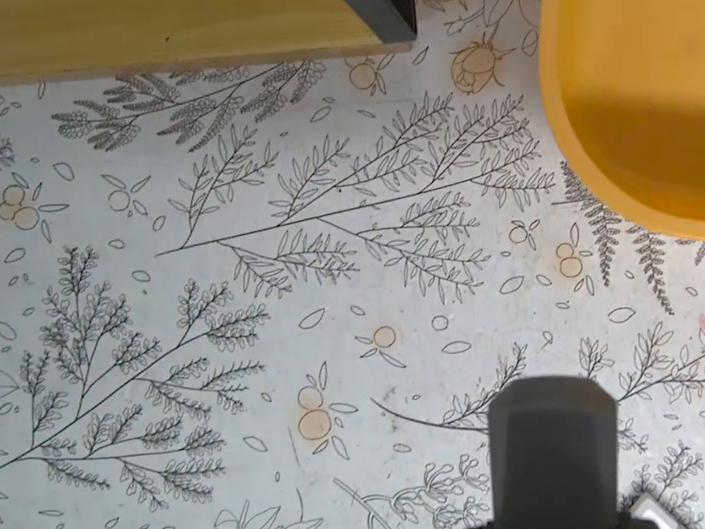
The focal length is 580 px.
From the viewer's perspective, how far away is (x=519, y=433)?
81 mm

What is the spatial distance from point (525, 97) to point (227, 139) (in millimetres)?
116

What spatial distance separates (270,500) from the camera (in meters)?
0.257

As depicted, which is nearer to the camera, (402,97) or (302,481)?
(402,97)

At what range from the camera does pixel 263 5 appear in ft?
0.756

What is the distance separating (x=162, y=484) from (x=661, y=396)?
19.6cm

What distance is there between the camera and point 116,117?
262 mm

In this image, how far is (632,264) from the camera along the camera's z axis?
207 mm

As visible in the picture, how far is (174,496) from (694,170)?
9.17 inches

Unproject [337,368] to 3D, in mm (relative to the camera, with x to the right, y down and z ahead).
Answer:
(-3, 37, 245)

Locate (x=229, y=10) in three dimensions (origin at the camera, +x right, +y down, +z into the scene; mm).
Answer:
(-42, -88, 234)

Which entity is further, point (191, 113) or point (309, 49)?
point (191, 113)

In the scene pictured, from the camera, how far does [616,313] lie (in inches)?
8.29

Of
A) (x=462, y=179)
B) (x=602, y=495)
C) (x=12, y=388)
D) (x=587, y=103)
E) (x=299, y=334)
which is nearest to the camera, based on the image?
(x=602, y=495)

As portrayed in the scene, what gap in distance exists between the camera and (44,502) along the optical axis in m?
0.282

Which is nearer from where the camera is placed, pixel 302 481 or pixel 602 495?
pixel 602 495

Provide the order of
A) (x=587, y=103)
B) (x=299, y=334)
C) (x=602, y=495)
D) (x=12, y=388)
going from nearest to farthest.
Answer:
(x=602, y=495), (x=587, y=103), (x=299, y=334), (x=12, y=388)

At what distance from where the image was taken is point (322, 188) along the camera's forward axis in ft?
0.789

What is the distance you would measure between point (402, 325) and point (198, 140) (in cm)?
10.3

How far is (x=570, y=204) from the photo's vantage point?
0.697 ft

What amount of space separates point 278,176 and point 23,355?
0.117 m

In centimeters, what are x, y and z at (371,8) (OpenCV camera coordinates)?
(0.6, -7.4, 18.2)

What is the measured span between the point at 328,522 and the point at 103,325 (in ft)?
0.368
